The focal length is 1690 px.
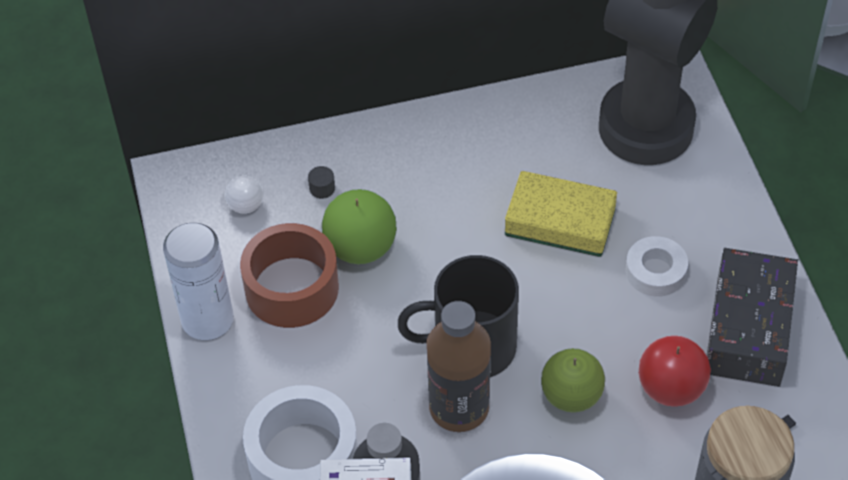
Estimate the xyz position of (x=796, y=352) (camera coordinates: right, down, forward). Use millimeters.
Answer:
(368, 111, 1670)

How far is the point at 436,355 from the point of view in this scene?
1.539 meters

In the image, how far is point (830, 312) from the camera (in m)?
2.768

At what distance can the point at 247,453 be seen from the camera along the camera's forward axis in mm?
1563

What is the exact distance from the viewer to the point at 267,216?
1784 mm

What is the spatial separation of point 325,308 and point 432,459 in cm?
19.9

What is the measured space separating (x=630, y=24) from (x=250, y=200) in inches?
16.93

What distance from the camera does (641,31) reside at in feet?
5.485

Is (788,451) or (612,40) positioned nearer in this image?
(788,451)

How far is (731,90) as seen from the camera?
3055 mm

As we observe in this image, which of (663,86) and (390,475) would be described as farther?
(663,86)

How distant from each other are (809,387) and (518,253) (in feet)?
1.059

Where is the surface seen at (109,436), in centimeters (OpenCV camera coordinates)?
(-49.4, 30.9, 266.0)

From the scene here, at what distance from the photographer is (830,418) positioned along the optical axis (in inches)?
64.00

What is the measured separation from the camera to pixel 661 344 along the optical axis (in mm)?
1610

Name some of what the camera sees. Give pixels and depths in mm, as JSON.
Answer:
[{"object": "mug", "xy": [486, 299], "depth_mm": 1682}, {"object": "sponge", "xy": [560, 213], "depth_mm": 1739}]

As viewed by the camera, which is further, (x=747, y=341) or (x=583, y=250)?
(x=583, y=250)

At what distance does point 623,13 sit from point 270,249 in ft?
1.402
